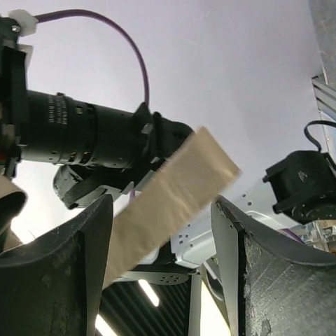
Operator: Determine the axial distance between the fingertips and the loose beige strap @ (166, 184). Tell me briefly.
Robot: Something like 1 centimeter.
